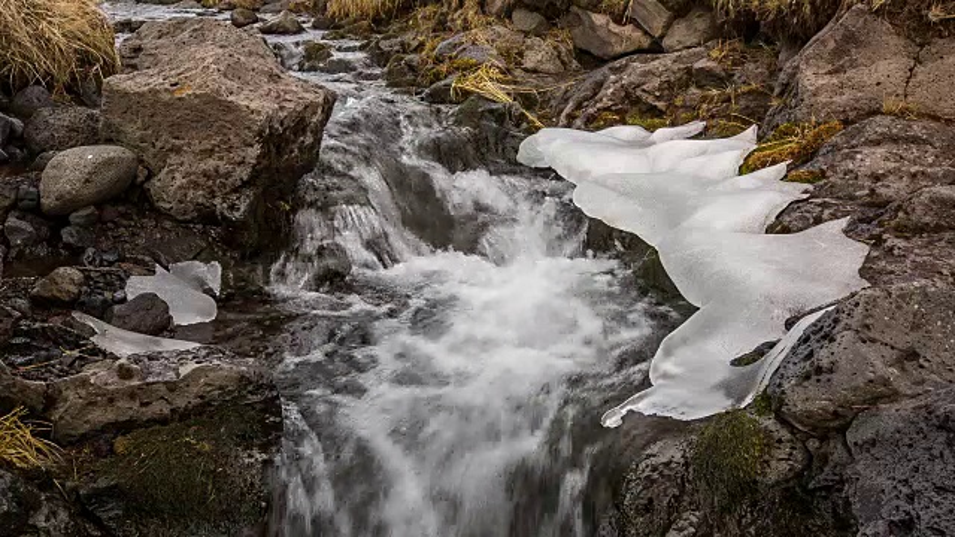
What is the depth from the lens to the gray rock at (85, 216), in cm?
533.6
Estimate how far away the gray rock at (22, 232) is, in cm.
516.0
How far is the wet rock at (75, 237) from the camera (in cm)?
525.8
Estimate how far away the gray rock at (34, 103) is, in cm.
635.9
